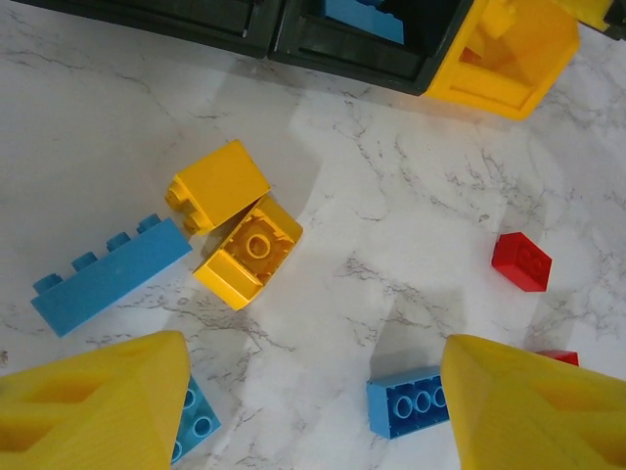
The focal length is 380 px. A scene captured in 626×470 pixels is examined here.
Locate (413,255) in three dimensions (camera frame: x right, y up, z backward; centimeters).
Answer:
(7.6, -1.6, -28.6)

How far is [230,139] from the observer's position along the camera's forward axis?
0.230 meters

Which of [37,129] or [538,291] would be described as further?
[538,291]

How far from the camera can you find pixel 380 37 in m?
0.242

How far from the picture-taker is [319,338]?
24.0cm

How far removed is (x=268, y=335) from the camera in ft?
0.735

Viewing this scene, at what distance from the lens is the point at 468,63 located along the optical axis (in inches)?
11.68

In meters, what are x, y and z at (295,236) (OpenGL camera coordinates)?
(-0.009, -0.002, -0.218)

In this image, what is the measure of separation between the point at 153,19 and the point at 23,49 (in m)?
0.064

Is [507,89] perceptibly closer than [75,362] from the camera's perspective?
No

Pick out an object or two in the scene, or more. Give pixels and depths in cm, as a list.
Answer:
- bench (391, 196): 28.4 cm
- long blue brick (108, 274): 16.2 cm

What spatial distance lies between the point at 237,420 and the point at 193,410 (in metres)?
0.037

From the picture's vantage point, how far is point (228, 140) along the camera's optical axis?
0.230 meters

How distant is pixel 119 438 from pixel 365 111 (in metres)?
0.263

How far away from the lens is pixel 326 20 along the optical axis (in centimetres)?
22.0

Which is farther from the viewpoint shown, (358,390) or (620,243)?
(620,243)

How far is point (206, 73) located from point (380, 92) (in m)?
0.134

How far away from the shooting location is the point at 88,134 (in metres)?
0.194
